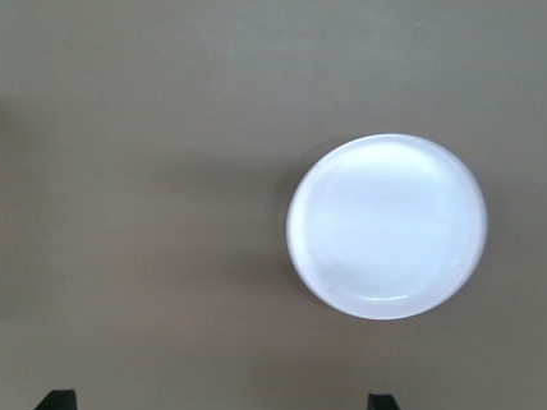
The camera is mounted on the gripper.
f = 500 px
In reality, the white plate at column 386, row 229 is 18.8 cm wide.
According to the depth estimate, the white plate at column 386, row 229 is 48.7 cm from the camera.
